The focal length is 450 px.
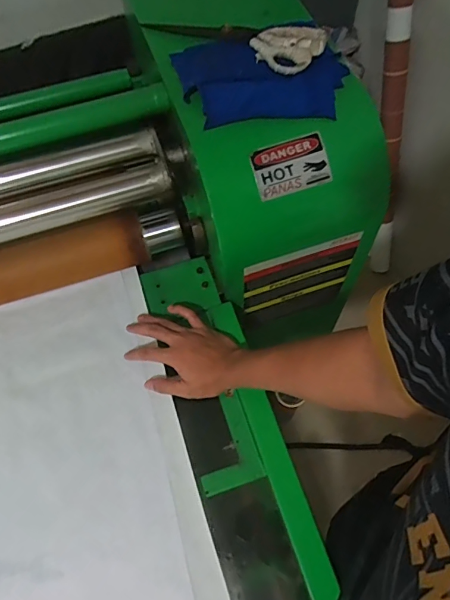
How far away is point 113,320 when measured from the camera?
74.0 centimetres

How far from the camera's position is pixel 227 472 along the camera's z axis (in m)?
0.647

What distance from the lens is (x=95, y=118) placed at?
0.698 meters

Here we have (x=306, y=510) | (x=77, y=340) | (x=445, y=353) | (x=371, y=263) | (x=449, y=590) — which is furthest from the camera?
(x=371, y=263)

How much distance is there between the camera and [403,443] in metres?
0.512

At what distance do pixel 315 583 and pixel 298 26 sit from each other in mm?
754

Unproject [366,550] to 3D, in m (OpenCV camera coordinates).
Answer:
(0.138, 0.244, 0.435)

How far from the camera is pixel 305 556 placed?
0.581 m

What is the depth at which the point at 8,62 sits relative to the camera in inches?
50.01

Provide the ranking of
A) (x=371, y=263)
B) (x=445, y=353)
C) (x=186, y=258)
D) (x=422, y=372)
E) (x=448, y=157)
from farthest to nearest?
(x=371, y=263), (x=448, y=157), (x=186, y=258), (x=422, y=372), (x=445, y=353)

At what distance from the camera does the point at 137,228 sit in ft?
2.370

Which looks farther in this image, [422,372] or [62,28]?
[62,28]

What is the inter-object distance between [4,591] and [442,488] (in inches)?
22.85

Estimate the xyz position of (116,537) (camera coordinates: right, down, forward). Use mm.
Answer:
(-145, 319, 599)

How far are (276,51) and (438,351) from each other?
51.0 centimetres

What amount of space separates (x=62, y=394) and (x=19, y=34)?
1096 millimetres

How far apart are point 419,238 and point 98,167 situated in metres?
1.158

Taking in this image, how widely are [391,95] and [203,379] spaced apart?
40.68 inches

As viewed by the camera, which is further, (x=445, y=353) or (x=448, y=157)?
(x=448, y=157)

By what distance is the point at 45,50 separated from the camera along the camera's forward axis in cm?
125.5

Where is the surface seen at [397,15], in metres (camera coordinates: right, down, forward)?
(0.413, -0.682, 1.071)

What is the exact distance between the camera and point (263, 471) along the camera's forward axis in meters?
0.644

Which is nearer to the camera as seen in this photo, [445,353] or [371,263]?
[445,353]
